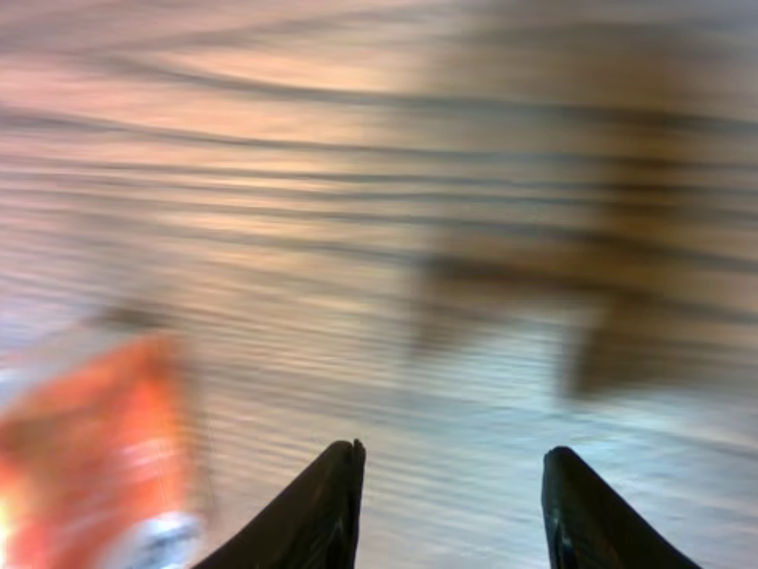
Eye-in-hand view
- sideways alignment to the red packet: left by 8 cm
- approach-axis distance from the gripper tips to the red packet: 1 cm
